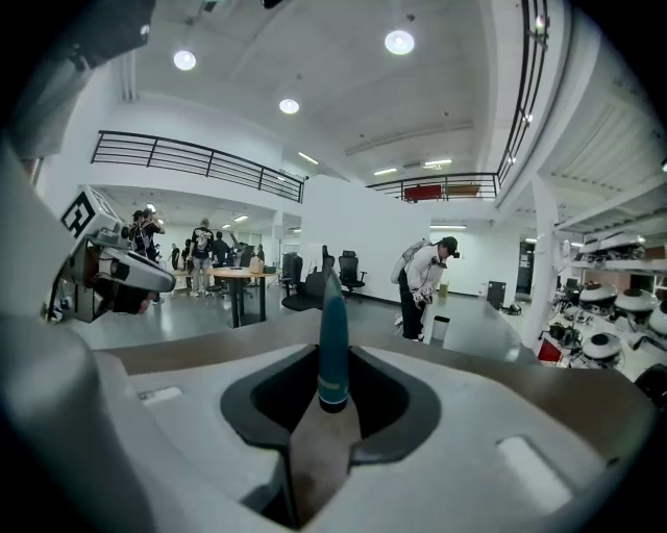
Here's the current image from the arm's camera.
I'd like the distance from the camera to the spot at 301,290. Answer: Somewhere near 2.09 meters.
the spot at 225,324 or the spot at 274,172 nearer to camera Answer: Should be the spot at 225,324.
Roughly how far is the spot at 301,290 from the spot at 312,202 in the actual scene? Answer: I get 3.50 meters.
